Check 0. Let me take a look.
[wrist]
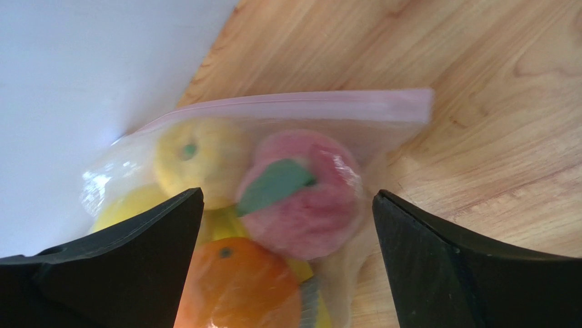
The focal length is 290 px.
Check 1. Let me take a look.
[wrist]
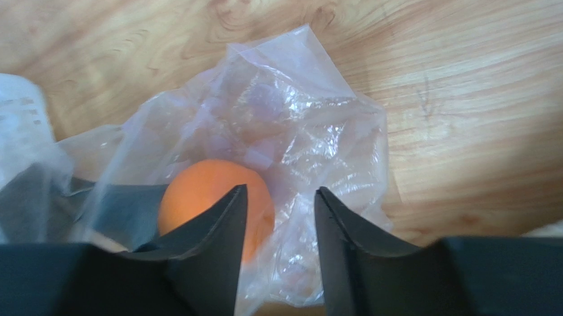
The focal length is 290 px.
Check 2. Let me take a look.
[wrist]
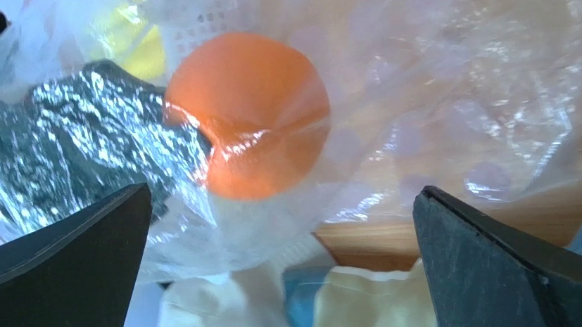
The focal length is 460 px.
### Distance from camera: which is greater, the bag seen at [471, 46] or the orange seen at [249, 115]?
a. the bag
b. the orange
a. the bag

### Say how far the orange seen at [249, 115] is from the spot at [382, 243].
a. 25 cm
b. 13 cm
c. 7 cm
a. 25 cm

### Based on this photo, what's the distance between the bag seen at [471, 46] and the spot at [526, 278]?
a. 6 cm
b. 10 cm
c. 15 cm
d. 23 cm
d. 23 cm

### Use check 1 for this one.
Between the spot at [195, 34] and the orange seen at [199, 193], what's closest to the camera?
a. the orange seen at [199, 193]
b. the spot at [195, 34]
a. the orange seen at [199, 193]

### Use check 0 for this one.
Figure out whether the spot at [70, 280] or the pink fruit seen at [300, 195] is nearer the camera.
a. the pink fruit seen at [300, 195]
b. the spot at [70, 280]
b. the spot at [70, 280]

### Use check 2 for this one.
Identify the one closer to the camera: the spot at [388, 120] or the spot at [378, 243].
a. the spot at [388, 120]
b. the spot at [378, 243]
a. the spot at [388, 120]

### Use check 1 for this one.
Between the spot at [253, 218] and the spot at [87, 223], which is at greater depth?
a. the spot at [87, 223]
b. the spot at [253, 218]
a. the spot at [87, 223]

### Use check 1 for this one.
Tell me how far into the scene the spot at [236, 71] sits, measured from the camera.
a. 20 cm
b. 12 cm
a. 20 cm

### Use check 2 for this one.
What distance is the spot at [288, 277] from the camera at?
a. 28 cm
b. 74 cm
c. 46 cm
c. 46 cm

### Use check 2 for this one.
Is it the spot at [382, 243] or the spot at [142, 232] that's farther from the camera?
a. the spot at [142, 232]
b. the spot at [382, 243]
b. the spot at [382, 243]

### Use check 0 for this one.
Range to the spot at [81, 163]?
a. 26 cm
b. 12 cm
a. 26 cm

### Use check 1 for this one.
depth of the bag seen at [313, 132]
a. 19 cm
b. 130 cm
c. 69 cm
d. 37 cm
a. 19 cm

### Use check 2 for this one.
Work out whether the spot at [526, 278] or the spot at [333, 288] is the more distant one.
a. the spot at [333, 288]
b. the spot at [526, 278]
a. the spot at [333, 288]

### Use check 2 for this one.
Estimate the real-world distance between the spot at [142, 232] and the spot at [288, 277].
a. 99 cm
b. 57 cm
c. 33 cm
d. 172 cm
c. 33 cm

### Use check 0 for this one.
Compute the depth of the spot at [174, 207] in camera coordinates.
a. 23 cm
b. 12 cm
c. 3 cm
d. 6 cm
b. 12 cm

